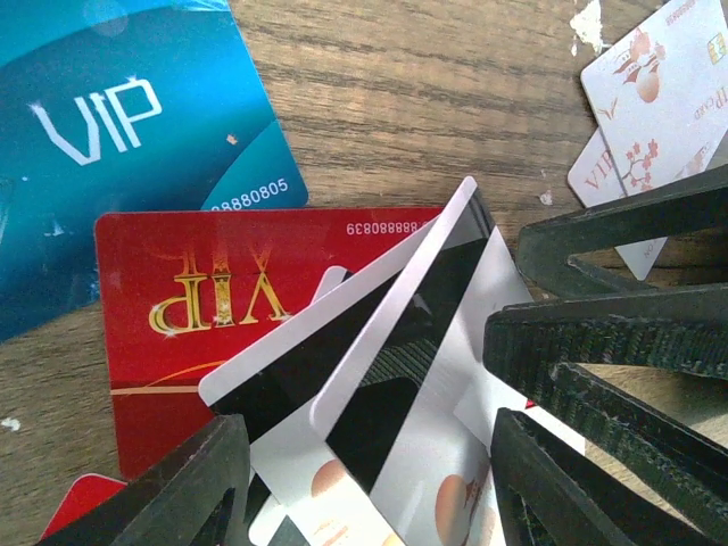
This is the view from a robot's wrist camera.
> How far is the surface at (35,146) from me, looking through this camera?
3.1 inches
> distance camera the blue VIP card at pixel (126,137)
3.4 inches
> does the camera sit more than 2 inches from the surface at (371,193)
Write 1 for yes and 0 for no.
1
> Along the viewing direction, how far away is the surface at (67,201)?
3.2 inches
